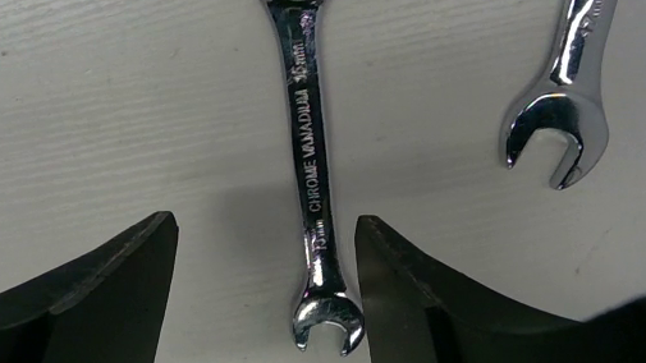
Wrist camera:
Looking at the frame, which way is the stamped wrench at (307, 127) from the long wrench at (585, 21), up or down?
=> down
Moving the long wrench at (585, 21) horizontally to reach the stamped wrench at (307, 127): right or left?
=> left
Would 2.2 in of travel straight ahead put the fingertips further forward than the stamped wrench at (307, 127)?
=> yep
